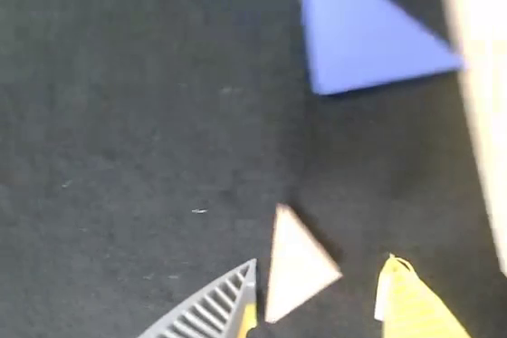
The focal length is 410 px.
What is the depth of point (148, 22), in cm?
13.9
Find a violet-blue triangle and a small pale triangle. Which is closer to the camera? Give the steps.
Violet-blue triangle: at (367, 43), depth ~ 13.1 cm
Small pale triangle: at (294, 271), depth ~ 16.1 cm
Depths: 13.1 < 16.1
Closer to the camera: violet-blue triangle
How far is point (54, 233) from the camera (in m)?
0.165
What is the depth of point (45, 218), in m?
0.163
